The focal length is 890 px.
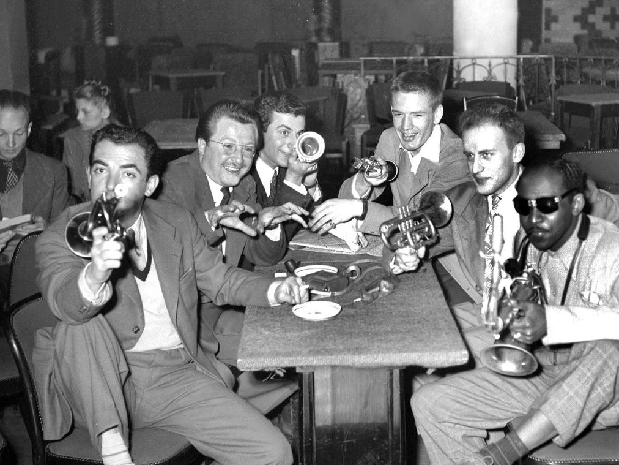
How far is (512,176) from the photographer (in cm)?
345

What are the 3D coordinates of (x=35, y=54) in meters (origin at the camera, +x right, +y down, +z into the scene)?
(-3.04, -1.98, 9.92)

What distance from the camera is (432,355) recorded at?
8.13 feet

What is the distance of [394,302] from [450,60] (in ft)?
29.8

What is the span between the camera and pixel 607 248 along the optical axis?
2.80 meters

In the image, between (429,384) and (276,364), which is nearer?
(276,364)

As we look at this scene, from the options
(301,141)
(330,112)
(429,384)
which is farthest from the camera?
(330,112)

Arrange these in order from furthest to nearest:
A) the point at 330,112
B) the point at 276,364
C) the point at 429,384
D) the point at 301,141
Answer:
1. the point at 330,112
2. the point at 301,141
3. the point at 429,384
4. the point at 276,364

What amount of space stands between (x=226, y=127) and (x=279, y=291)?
1.03 meters

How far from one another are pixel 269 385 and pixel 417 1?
13.4 metres

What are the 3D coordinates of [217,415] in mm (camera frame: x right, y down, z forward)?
(-302, 601, 2908)

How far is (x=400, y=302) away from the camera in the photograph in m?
2.96

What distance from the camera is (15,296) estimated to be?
11.4 ft

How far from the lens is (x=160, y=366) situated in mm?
3036

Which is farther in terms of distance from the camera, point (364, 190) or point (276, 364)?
point (364, 190)

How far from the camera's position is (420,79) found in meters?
4.11

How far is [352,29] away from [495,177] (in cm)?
1311

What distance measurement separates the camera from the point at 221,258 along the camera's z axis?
3423 mm

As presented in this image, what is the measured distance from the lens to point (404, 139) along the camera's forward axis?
4.14 m

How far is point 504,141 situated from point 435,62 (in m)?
10.1

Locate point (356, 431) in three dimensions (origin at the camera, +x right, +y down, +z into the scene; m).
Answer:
(0.15, 0.62, 2.75)

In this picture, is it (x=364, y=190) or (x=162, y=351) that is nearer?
(x=162, y=351)

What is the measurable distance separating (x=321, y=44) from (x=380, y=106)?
7.08 meters
